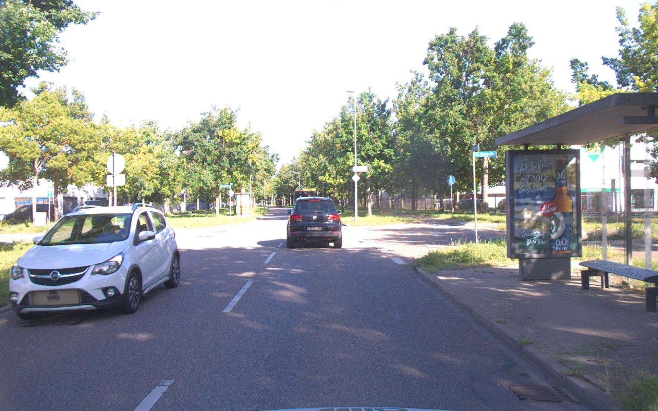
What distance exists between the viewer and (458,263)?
498 inches

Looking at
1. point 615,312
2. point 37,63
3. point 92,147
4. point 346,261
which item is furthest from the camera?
point 92,147

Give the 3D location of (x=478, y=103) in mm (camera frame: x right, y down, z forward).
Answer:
(10031, -6553, 38397)

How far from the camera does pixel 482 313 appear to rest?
24.9 feet

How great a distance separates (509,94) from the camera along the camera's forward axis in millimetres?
37596

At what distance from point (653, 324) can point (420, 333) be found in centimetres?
272

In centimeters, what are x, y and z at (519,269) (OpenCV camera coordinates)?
(388, 135, 1163)

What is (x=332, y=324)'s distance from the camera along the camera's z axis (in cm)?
717

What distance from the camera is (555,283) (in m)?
9.47

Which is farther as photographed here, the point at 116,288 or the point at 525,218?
the point at 525,218

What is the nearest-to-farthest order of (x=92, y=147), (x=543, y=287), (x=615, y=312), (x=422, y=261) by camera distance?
(x=615, y=312)
(x=543, y=287)
(x=422, y=261)
(x=92, y=147)

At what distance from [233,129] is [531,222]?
40389mm

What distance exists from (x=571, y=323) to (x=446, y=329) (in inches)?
59.5

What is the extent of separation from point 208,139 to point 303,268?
127 feet

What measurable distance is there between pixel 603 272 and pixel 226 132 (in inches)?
1607

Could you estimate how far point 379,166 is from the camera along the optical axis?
4603cm

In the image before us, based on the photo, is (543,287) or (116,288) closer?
(116,288)

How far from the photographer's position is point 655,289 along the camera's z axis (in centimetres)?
705

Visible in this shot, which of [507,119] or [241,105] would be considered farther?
[241,105]

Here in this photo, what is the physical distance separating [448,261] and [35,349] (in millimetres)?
8976

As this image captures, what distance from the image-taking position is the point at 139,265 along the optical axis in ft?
27.2

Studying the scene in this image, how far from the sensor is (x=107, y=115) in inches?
2042

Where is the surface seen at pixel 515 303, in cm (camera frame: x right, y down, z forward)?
(264, 141, 809)
